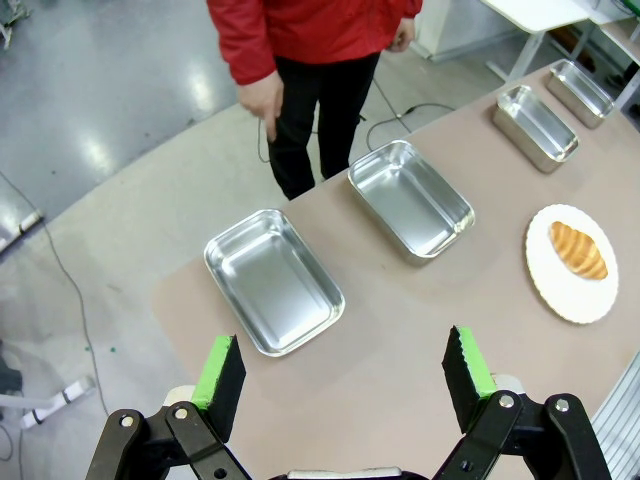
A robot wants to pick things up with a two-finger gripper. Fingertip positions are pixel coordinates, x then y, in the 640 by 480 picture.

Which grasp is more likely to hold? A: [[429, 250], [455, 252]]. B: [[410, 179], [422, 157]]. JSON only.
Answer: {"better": "B", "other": "slips"}

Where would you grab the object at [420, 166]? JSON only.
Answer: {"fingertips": [[378, 248], [395, 225]]}

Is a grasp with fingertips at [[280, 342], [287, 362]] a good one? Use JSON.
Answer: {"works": true}

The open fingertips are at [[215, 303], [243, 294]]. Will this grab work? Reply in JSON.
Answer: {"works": true}

